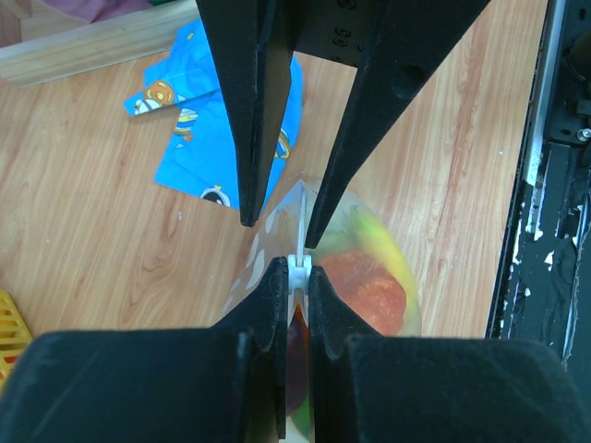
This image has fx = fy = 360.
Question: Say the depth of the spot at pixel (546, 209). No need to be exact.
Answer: 15 inches from the camera.

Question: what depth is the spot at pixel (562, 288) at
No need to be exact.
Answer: Roughly 14 inches.

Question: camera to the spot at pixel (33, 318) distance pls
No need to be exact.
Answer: It's 16 inches away.

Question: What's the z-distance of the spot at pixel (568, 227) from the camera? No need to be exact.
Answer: Close to 15 inches.

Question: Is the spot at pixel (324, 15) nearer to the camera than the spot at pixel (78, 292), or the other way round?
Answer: The spot at pixel (324, 15) is nearer the lens.

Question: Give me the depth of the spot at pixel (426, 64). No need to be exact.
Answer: Maybe 4 inches.

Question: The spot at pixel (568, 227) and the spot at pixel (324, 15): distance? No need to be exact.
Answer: Close to 15 inches.

